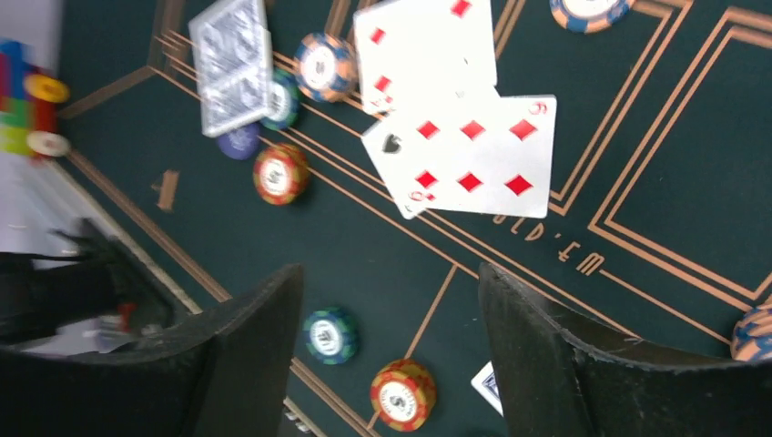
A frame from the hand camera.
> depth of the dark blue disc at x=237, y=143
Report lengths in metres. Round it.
Approximately 0.32 metres.
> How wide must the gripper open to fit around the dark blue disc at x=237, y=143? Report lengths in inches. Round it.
Approximately 1 inch.
